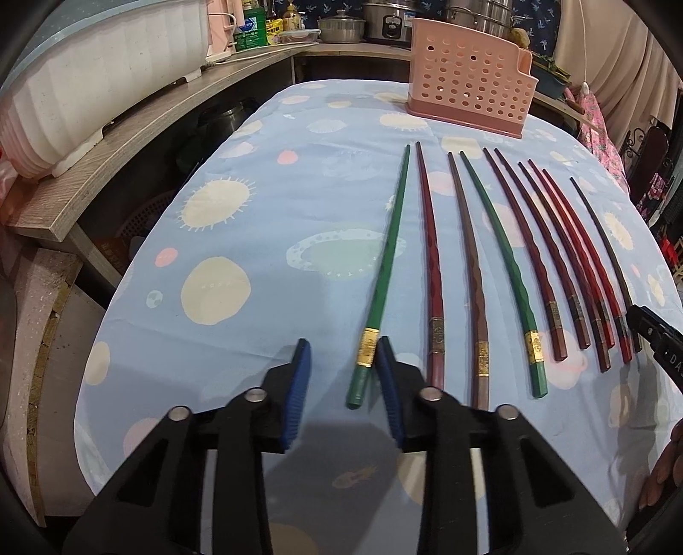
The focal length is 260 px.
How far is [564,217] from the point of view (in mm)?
182

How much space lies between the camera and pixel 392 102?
0.325 metres

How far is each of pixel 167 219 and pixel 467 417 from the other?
245mm

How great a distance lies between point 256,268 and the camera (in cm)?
15.6

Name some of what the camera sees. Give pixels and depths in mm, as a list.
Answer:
- blue tablecloth (265, 265): 157 mm

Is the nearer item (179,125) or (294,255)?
(294,255)

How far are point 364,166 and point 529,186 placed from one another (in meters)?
0.175

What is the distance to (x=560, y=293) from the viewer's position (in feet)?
0.462

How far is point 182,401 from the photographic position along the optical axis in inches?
4.26

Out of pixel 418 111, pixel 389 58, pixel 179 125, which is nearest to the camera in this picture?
pixel 418 111

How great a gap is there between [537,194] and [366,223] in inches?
7.52

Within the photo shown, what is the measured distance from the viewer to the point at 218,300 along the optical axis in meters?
0.143

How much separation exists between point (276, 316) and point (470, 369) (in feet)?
0.351

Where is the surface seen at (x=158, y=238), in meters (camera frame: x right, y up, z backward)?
(-0.150, 0.031, -0.174)

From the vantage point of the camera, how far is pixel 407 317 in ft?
0.448

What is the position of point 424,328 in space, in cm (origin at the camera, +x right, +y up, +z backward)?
(4.3, -2.7, -13.3)

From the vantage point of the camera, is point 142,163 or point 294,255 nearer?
point 294,255

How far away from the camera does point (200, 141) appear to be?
0.518 m
